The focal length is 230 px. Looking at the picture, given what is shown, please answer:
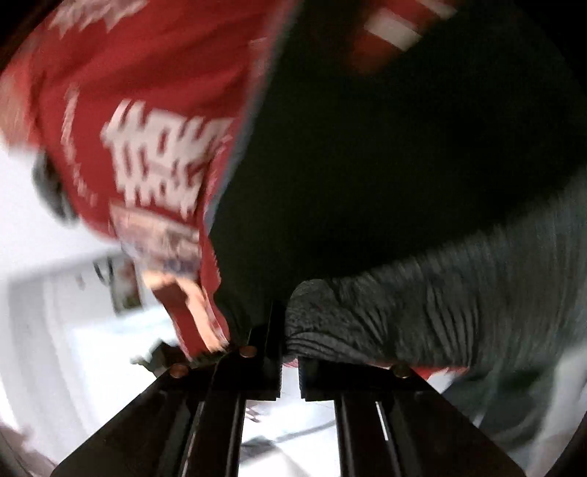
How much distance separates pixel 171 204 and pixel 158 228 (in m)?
0.101

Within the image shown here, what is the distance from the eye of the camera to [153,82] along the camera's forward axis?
27.5 centimetres

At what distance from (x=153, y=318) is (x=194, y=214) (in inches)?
99.25

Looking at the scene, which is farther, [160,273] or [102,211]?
[160,273]

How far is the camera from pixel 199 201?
593 millimetres

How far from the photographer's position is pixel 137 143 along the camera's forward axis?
1.302ft

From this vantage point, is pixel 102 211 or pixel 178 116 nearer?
pixel 178 116

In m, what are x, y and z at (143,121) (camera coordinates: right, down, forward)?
(-0.305, -0.272, 0.348)

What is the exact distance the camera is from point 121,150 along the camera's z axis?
407 mm

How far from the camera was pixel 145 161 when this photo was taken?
44.8 cm

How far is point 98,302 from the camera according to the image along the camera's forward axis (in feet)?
6.145

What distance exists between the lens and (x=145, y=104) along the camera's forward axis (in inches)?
12.27

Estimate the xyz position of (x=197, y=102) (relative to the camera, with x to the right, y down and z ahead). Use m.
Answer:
(-0.173, -0.281, 0.339)

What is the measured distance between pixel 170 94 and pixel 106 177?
0.354m

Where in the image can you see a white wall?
(44, 286)

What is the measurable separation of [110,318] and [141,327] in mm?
475

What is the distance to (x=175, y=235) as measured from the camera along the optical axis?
654mm

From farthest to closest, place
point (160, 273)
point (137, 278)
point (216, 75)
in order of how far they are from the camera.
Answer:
1. point (137, 278)
2. point (160, 273)
3. point (216, 75)
